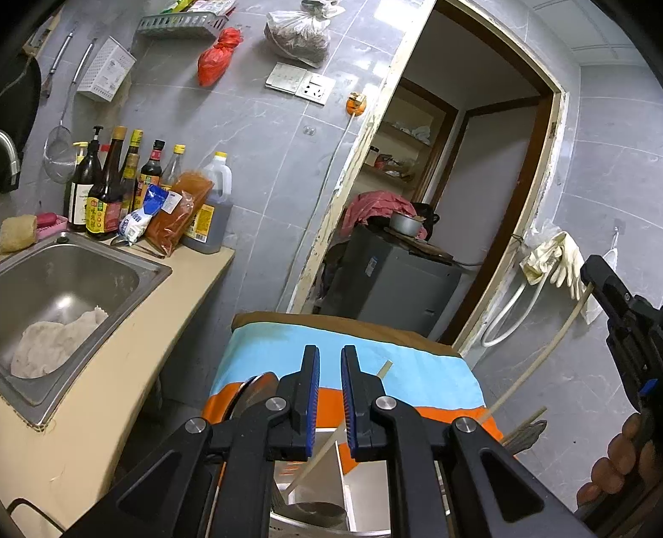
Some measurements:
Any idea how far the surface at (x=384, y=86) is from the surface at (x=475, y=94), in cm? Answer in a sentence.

I get 159.2 cm.

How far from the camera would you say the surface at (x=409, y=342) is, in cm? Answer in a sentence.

The depth is 53.8 cm.

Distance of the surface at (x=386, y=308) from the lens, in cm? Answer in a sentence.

The surface at (x=386, y=308) sits about 128.1 cm away.

